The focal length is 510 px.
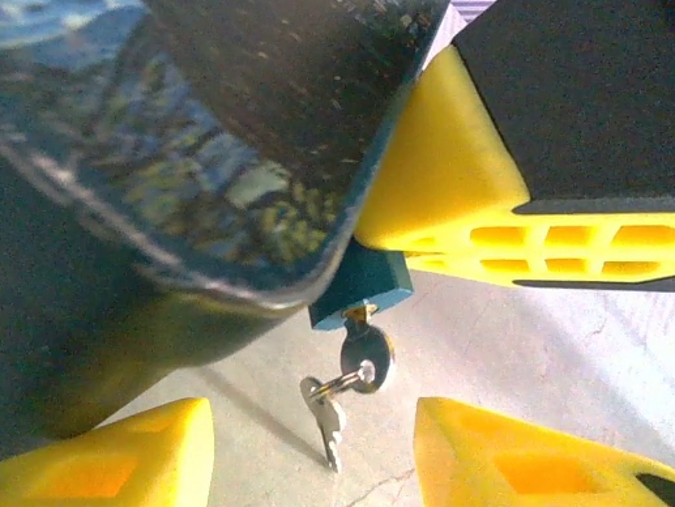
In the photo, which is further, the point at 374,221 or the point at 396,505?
the point at 396,505

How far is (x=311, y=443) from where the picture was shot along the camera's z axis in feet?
0.431

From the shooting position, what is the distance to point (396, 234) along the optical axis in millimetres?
97

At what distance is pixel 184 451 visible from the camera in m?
0.076

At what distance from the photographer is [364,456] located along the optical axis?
0.462ft

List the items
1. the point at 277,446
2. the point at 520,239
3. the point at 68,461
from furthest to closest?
the point at 277,446, the point at 520,239, the point at 68,461

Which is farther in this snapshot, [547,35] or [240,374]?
[240,374]

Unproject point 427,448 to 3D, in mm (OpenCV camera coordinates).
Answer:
(15, 33, 88)

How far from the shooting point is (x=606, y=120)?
0.077m

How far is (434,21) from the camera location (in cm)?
10.6

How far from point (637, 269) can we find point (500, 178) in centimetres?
4.1

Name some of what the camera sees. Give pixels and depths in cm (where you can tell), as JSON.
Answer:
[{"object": "starry-night printed box", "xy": [159, 113]}, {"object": "silvery key", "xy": [366, 359], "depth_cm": 10.3}, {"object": "small teal padlock", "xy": [366, 288], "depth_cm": 10.0}]

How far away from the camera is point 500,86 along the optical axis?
0.275 ft

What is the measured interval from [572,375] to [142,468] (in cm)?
22.9

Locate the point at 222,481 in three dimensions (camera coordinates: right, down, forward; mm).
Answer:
(-25, 49, 111)

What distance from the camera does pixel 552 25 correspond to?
8.5 centimetres

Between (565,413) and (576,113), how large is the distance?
18.4 cm
